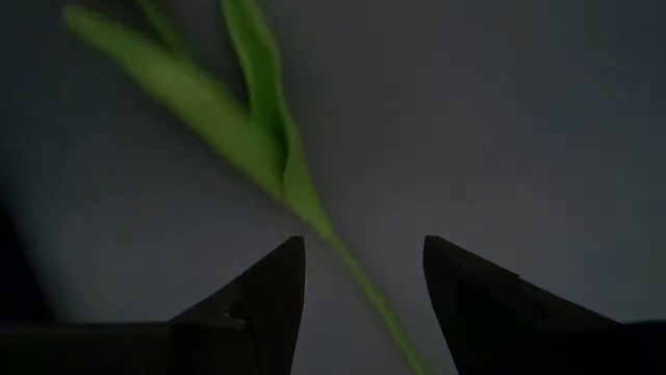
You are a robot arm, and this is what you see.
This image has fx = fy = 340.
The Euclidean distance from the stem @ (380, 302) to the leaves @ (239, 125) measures 12.3 cm.
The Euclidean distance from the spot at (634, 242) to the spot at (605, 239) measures 2.2 cm.
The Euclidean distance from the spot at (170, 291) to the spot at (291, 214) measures 7.3 cm.
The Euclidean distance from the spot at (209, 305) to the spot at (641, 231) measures 25.2 cm.
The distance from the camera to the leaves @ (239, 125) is 13.4 cm.
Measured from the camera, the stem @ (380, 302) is 19.1 cm away.
